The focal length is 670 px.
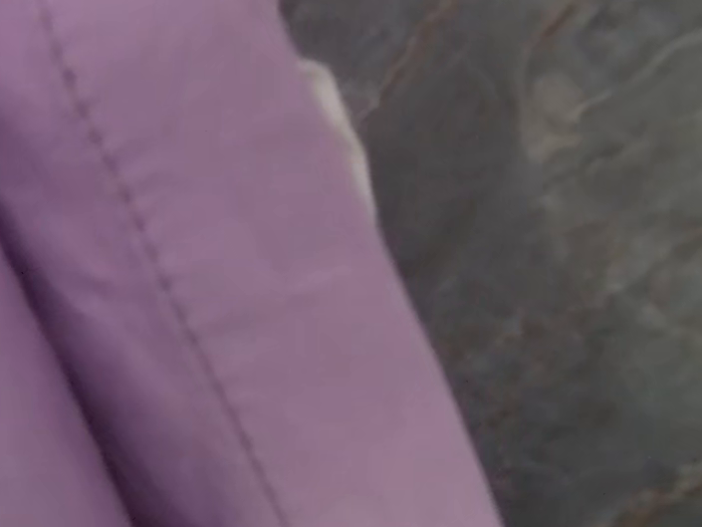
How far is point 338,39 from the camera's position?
3.38 inches

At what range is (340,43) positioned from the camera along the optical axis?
8.6 cm

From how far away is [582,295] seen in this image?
0.085 meters

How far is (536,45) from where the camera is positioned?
0.080m

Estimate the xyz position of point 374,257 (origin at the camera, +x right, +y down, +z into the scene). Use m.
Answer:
(0.002, -0.001, 0.087)

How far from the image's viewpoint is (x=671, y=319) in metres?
0.083

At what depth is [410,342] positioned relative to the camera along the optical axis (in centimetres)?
8.7

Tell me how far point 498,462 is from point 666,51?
0.048m

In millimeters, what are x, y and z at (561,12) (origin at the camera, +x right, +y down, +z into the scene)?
(20, -24, 79)

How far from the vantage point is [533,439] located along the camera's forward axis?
9.1 centimetres

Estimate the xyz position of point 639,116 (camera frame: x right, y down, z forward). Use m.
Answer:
(0.028, -0.014, 0.079)

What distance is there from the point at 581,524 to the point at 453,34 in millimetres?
59

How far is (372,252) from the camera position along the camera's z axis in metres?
0.087

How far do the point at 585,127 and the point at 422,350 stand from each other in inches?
1.14

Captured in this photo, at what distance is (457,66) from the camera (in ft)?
0.272
